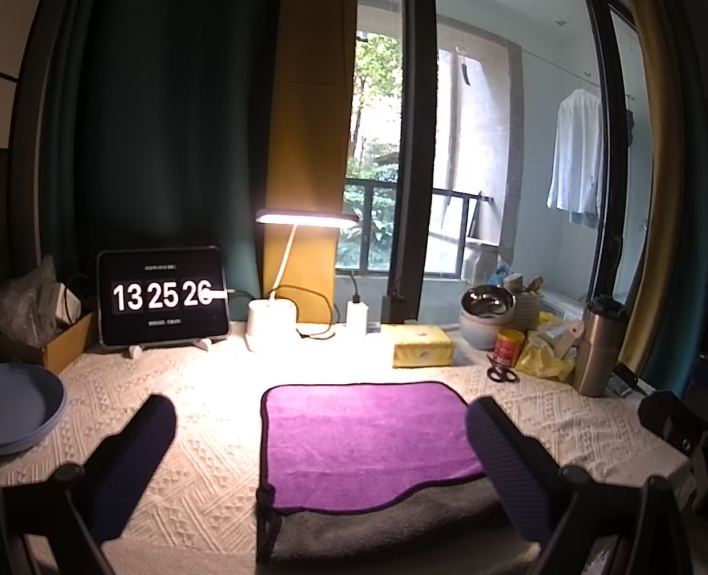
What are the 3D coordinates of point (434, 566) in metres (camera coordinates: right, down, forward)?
(0.079, 0.242, 0.230)

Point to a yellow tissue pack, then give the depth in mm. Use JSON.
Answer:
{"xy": [422, 346], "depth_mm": 613}

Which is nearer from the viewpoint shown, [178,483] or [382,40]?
[178,483]

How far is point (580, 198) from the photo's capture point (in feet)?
5.50

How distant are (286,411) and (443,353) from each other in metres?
0.32

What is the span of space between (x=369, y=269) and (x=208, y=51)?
2.17m

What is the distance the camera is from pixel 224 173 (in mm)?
591

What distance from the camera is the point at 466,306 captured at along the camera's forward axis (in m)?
0.73

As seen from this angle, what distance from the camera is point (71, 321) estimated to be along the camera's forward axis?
1.404 feet

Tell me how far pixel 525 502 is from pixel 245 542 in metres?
0.28

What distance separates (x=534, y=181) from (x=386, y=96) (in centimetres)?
126.0

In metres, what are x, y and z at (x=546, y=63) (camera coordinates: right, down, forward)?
(1.597, -1.792, 2.071)

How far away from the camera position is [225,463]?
333mm

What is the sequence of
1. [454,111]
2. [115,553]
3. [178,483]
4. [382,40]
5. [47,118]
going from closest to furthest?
[115,553] → [178,483] → [47,118] → [382,40] → [454,111]

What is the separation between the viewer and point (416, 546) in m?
0.24

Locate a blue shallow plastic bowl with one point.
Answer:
(4, 406)

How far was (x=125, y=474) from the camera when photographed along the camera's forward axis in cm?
6.6

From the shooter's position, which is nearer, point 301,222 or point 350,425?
point 350,425

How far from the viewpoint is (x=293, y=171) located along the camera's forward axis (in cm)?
60.6

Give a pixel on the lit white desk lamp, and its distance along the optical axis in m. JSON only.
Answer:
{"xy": [304, 220], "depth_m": 0.518}
